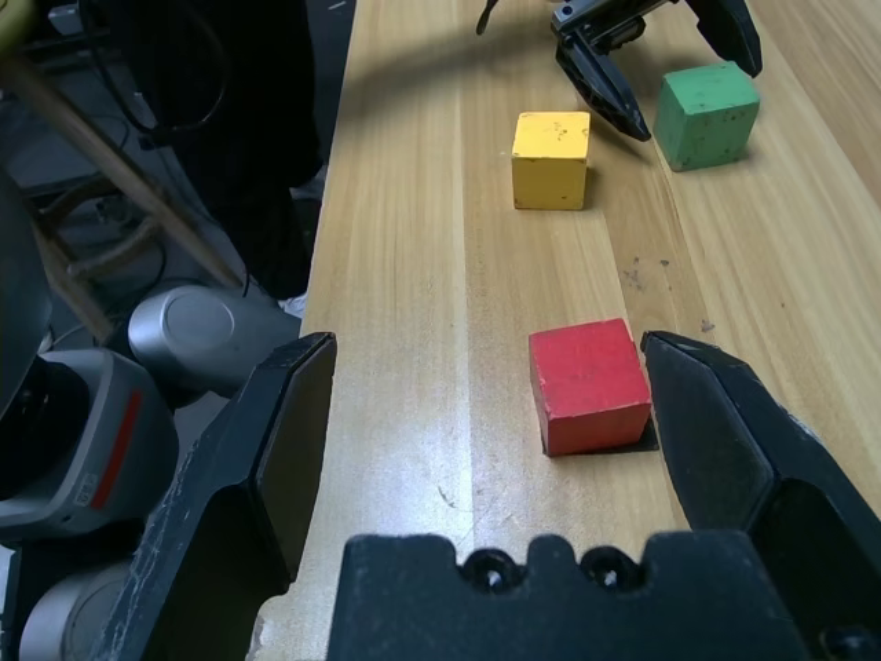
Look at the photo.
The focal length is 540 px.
Q: If the gripper fingers can only open to 1in, is the green block at (x=708, y=103) narrow enough to fit between them? Answer yes or no.
A: no
Q: Express, in the camera's frame, the shift needed to bring the green block at (x=708, y=103) to the location of the yellow block at (x=548, y=154): left/right, up/down, forward/back.
A: left by 3.4in, then down by 1.1in, then back by 0.1in
Q: Does the yellow block at (x=548, y=154) come in narrower than 4in? Answer yes or no.
A: yes
Q: If the robot picked up the yellow block at (x=548, y=154) and carried it over to the red block at (x=588, y=382), would it move up or down in the image?
A: down
Q: With the wrist camera held in place, toward which side should the red block at (x=588, y=382) be moved to centre it horizontally in the image?
A: left
